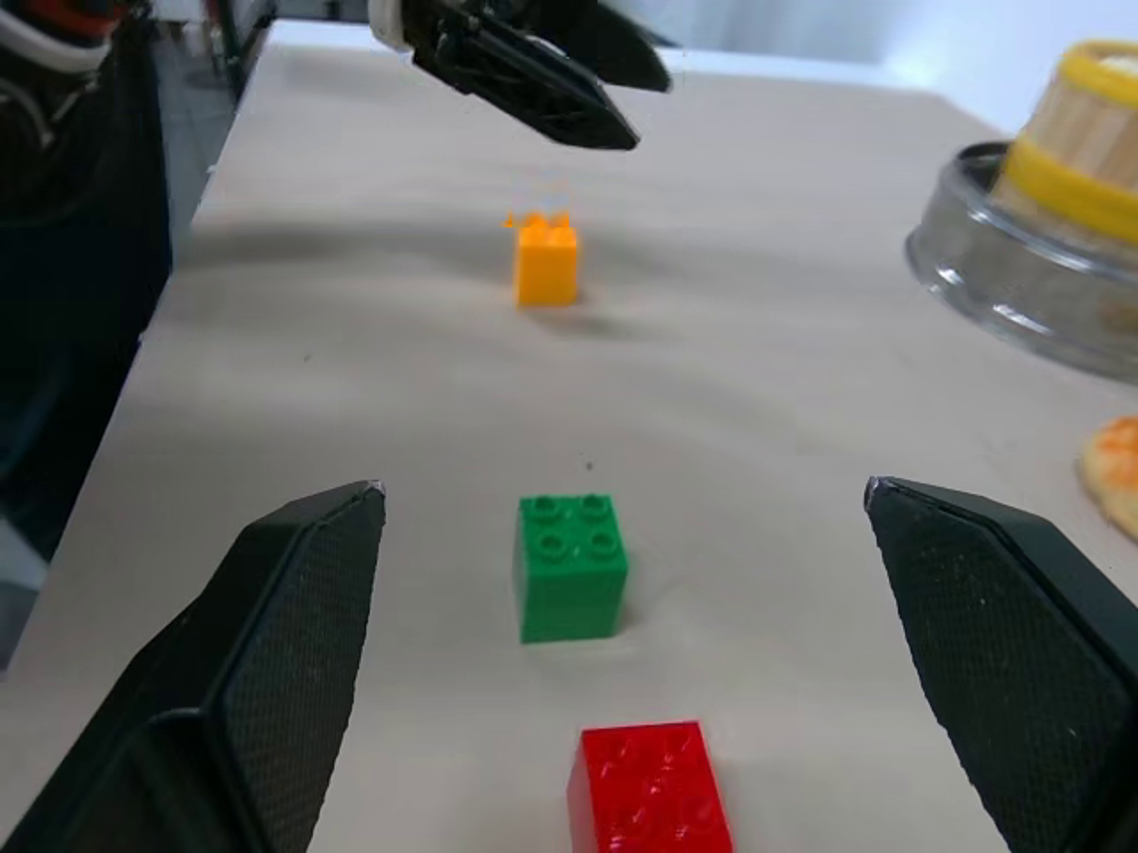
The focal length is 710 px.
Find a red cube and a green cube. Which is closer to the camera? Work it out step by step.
Red cube: pixel (642, 795), depth ~ 15.9 cm
Green cube: pixel (571, 564), depth ~ 20.7 cm
Compare the depths: 15.9 < 20.7
Closer to the camera: red cube
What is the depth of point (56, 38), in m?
0.276
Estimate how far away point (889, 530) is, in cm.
9.5
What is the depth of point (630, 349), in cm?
34.1
